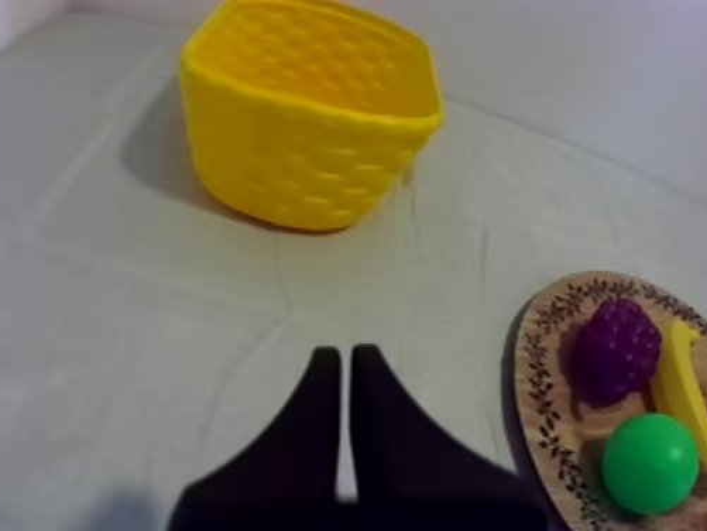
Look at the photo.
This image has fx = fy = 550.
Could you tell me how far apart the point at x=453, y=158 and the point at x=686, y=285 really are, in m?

0.306 metres.

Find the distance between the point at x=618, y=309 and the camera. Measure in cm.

37.6 centimetres.

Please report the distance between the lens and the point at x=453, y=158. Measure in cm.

58.5 centimetres.

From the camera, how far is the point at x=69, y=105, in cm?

46.5 centimetres.

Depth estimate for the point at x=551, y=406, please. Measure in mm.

353 millimetres.

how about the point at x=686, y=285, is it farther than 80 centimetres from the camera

No.

